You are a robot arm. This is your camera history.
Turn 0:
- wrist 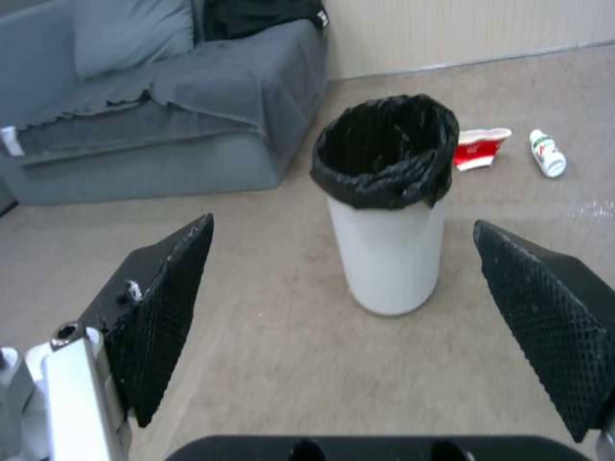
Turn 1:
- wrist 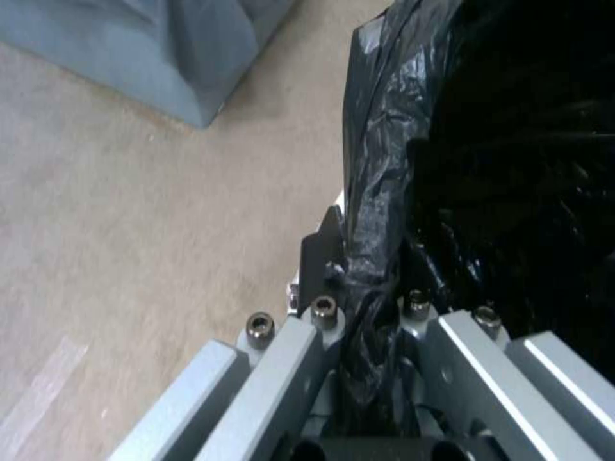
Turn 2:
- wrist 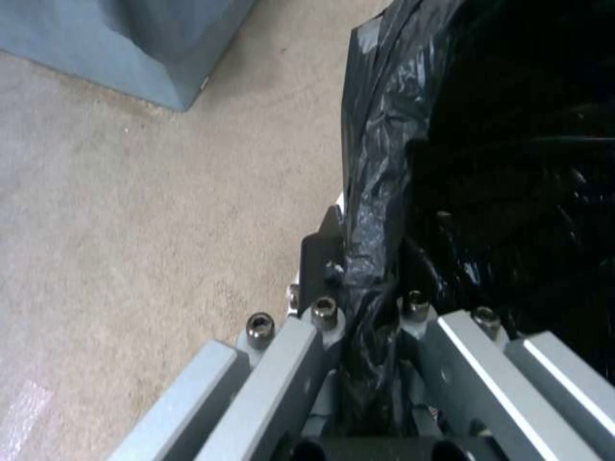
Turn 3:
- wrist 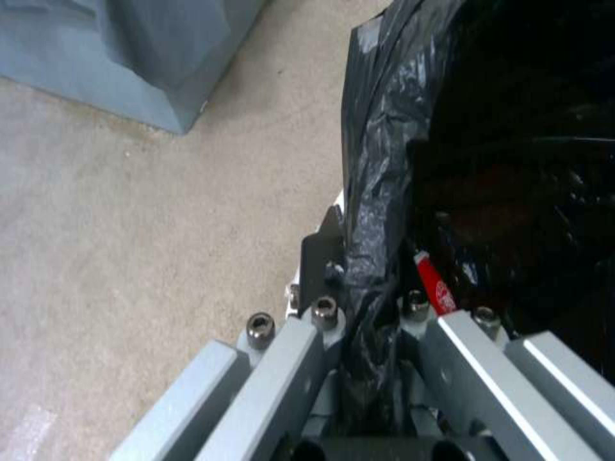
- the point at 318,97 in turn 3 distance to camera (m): 0.57
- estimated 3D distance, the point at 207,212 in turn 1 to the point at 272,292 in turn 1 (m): 0.18
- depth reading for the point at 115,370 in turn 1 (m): 0.46
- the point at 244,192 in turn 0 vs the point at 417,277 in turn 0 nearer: point at 417,277 in turn 0
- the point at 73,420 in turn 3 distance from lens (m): 0.40
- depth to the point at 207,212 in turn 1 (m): 0.58
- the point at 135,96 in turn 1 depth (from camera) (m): 0.68
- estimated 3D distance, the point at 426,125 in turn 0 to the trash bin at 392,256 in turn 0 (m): 0.20
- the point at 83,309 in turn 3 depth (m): 0.46
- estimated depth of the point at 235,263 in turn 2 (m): 0.44
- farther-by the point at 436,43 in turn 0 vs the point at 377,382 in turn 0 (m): 0.82
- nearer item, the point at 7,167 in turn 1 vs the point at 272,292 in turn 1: point at 272,292 in turn 1
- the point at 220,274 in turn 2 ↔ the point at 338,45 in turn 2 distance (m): 0.38
